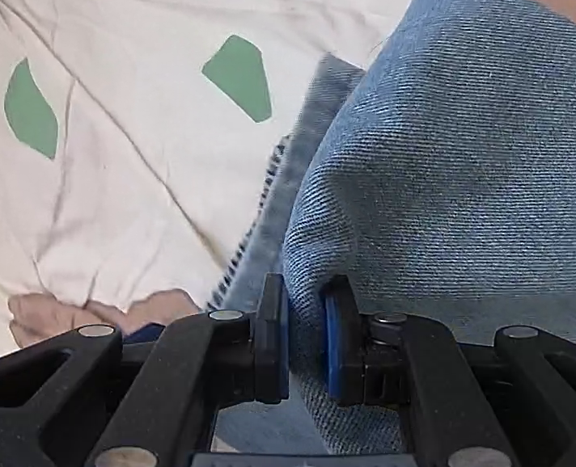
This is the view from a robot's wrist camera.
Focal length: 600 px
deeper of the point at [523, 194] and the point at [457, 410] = the point at [523, 194]
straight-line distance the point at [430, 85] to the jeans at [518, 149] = 1.0 inches
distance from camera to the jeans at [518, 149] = 5.0 inches
